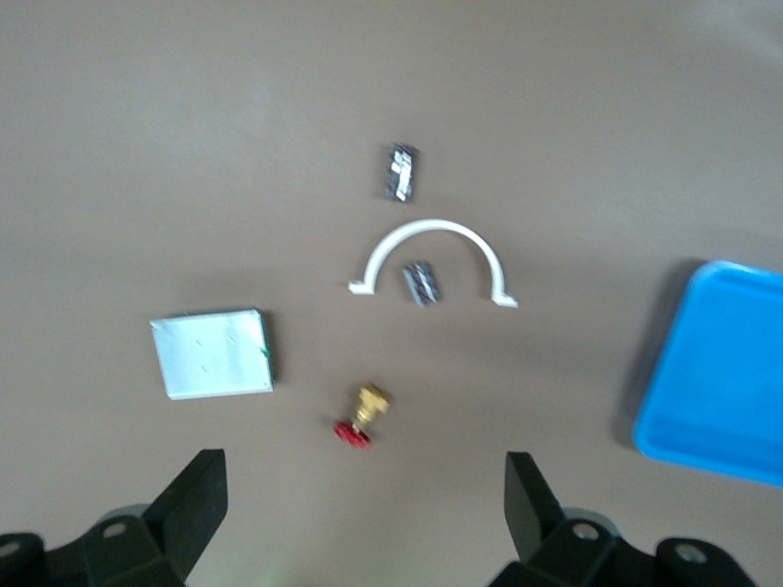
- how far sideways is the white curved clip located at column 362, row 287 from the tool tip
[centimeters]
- left: 2.9 cm
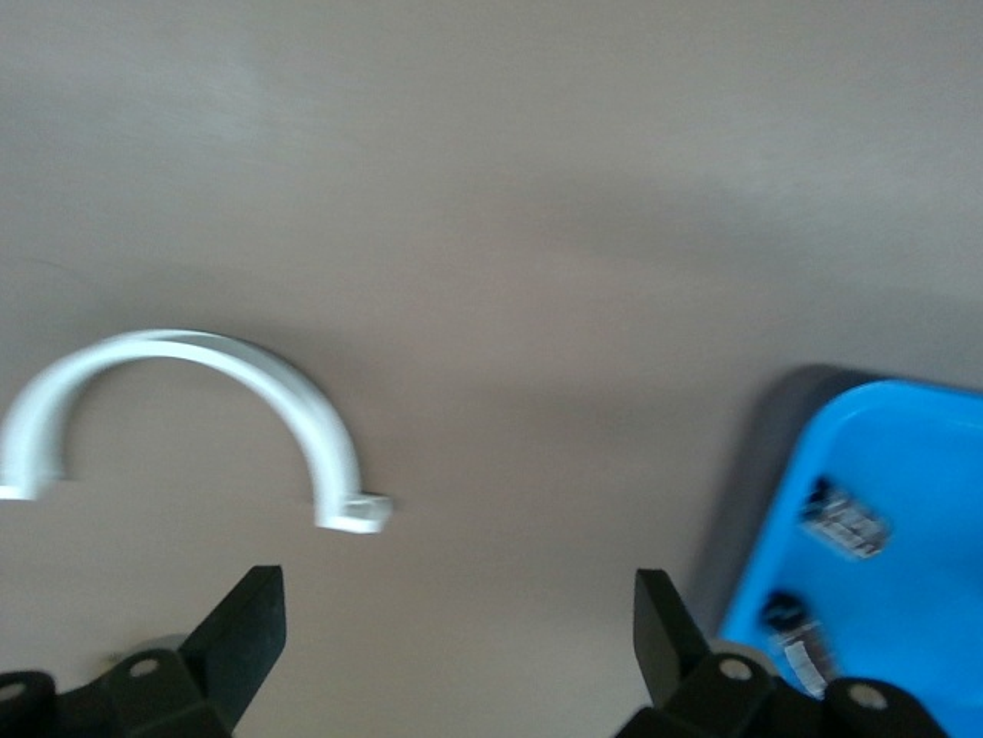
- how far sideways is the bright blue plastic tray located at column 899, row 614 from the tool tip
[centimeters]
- right: 26.3 cm
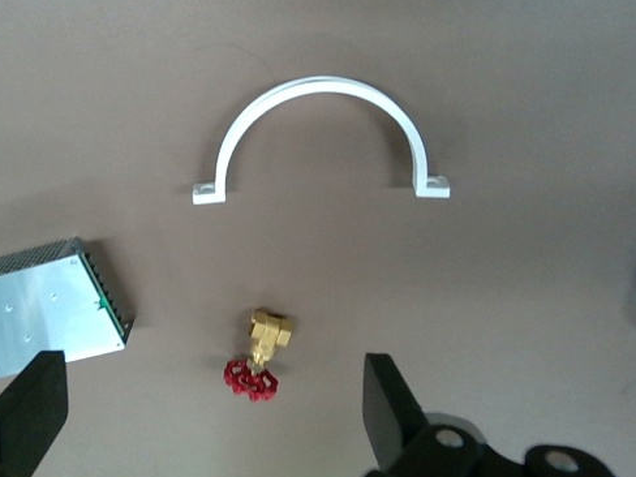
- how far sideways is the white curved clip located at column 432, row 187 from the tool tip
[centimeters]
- right: 15.4 cm
